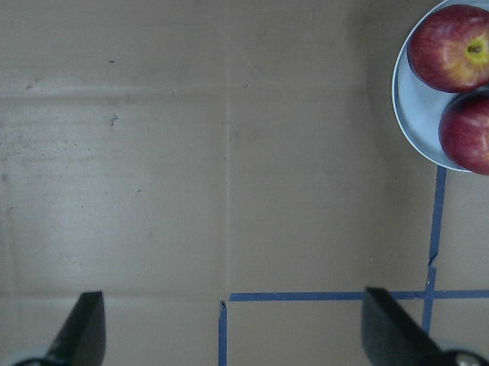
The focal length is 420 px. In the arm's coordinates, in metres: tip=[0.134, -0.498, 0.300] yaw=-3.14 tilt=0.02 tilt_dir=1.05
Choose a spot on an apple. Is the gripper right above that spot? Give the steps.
Apple: pixel (449, 43)
Where the gripper would land: (215, 167)
Gap right in the image ≈ 0.203 m
Gap up in the image ≈ 0.119 m
Image right, in the arm's axes = (cos(yaw), sin(yaw)) = (cos(-3.14), sin(-3.14)) = (-1.000, -0.002)
Image up, in the arm's axes = (-sin(yaw), cos(yaw)) = (0.002, -1.000)
Move = gap right × image right + gap up × image up = 0.203 × (-1.000, -0.002) + 0.119 × (0.002, -1.000) = (-0.203, -0.119) m
Goal = tip + move = (0.134, -0.498) + (-0.203, -0.119) = (-0.069, -0.617) m
Distance to move = √((-0.203)² + (-0.119)²) = 0.235 m
Lined up (within 0.02 m)? 0.235 ≥ 0.02, so no
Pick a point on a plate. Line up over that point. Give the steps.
Plate: pixel (419, 104)
Where the gripper would land: (215, 167)
Gap right in the image ≈ 0.211 m
Gap up in the image ≈ 0.065 m
Image right, in the arm's axes = (cos(yaw), sin(yaw)) = (cos(-3.14), sin(-3.14)) = (-1.000, -0.002)
Image up, in the arm's axes = (-sin(yaw), cos(yaw)) = (0.002, -1.000)
Move = gap right × image right + gap up × image up = 0.211 × (-1.000, -0.002) + 0.065 × (0.002, -1.000) = (-0.211, -0.065) m
Goal = tip + move = (0.134, -0.498) + (-0.211, -0.065) = (-0.077, -0.563) m
Distance to move = √((-0.211)² + (-0.065)²) = 0.221 m
Lined up already (within 0.02 m)? 0.221 ≥ 0.02, so no
